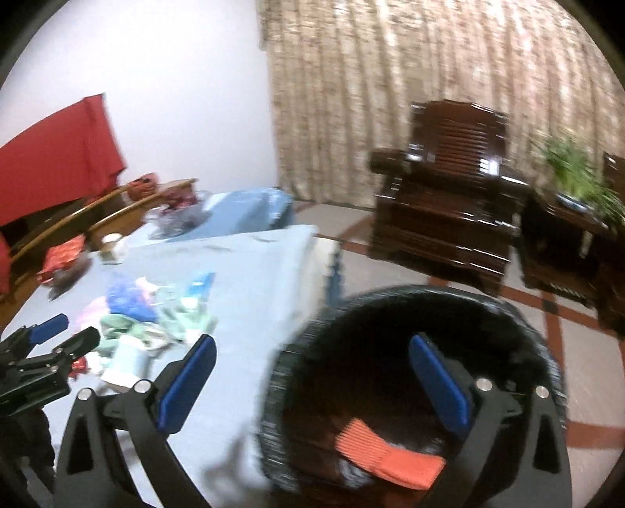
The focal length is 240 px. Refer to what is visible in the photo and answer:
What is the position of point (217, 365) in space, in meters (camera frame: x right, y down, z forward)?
(-0.120, 0.125, 0.271)

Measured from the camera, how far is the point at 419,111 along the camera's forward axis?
1.321 meters

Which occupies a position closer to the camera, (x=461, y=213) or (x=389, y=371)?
(x=389, y=371)

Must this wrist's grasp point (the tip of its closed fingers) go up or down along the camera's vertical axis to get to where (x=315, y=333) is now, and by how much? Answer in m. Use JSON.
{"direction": "down", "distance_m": 0.041}

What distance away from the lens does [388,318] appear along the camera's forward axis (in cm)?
31.9

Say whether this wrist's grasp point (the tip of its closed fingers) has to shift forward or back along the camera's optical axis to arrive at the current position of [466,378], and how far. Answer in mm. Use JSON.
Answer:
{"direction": "back", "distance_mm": 61}

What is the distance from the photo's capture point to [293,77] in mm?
1899

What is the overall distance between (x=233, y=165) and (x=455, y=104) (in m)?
2.024

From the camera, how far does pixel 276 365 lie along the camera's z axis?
0.237 m

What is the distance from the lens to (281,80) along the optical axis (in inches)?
78.22

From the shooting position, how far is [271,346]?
0.888 feet

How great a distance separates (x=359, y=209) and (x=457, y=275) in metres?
1.253

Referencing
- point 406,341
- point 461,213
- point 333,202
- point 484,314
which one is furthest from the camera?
point 333,202

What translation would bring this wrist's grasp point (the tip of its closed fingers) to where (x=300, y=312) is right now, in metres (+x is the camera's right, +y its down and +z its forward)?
(-0.018, 0.029, 0.211)

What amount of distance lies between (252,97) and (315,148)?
900 millimetres

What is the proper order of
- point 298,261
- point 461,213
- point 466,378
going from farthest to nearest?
1. point 461,213
2. point 298,261
3. point 466,378

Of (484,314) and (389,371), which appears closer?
(484,314)

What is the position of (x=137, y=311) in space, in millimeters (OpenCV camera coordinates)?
(-277, 70, 302)

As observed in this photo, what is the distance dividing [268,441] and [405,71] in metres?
2.161

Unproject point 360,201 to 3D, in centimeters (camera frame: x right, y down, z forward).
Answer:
(46.1, -62.9, 223.0)

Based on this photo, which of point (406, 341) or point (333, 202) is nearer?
point (406, 341)

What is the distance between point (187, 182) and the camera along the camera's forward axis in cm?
141.7

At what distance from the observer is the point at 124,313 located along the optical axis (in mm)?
286

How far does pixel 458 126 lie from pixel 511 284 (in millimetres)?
1092

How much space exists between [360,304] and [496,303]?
7.75 inches

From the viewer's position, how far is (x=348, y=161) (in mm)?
2085

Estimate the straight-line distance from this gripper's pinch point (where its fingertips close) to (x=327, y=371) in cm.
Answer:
17.7
